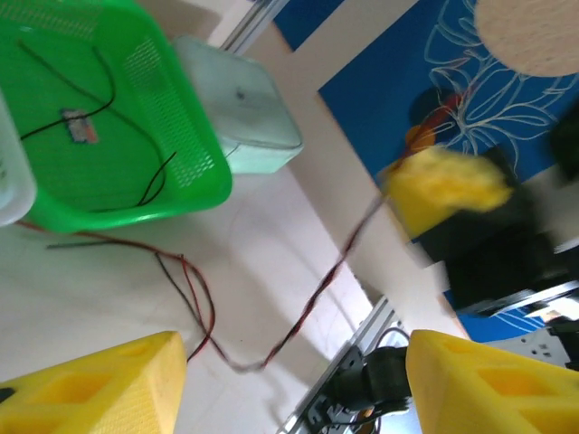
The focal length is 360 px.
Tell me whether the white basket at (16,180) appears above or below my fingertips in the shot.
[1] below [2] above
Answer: [2] above
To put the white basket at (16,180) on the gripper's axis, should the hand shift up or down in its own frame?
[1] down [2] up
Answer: [1] down
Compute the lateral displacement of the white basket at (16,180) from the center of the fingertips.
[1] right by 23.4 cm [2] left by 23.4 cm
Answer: [2] left by 23.4 cm
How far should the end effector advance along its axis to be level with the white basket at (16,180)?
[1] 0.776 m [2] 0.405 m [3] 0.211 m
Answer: [3] 0.211 m
